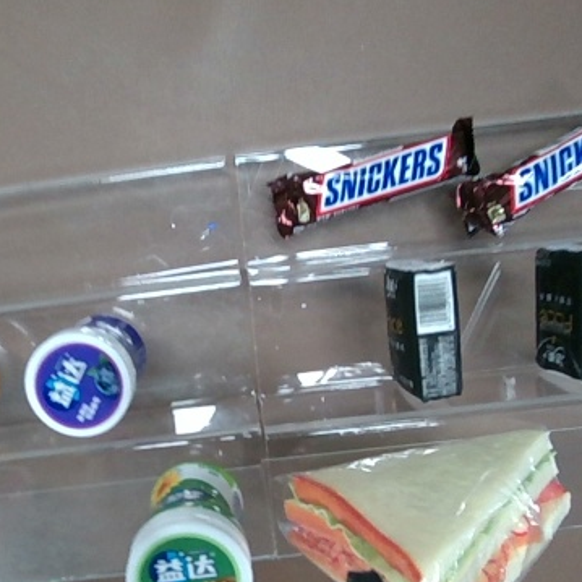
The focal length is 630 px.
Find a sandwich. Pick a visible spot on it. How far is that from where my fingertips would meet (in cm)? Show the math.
Where the fingertips would meet: at (170, 578), depth ≈ 15.5 cm
Sandwich: at (449, 517), depth ≈ 27.0 cm
Forward = object depth - fingertip depth = 27.0 - 15.5 = 11.5 cm
Right of the fingertips ≈ 11.4 cm
Down from the fingertips ≈ 1.3 cm
Distance = √(forward² + right² + down²) = √(11.5² + 11.4² + 1.3²) = 16.2 cm
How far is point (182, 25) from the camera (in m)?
0.442
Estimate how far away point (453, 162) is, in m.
0.413
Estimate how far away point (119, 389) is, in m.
0.323
